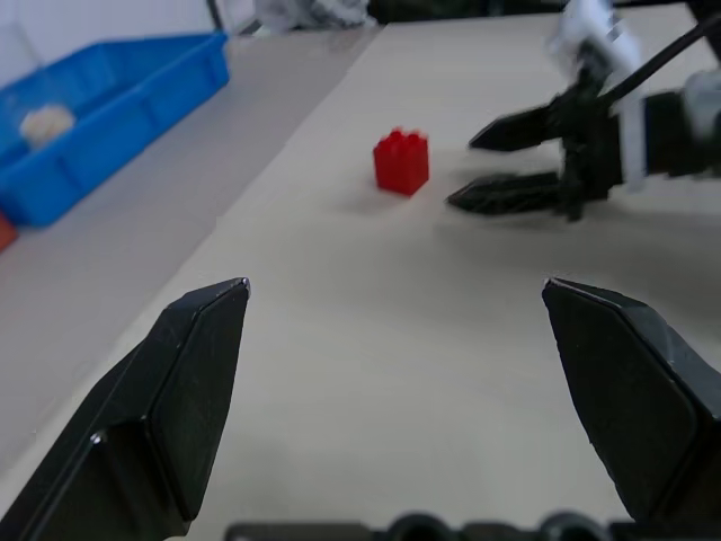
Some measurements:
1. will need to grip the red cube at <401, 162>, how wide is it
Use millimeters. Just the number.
41
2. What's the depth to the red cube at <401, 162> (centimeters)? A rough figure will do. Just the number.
33
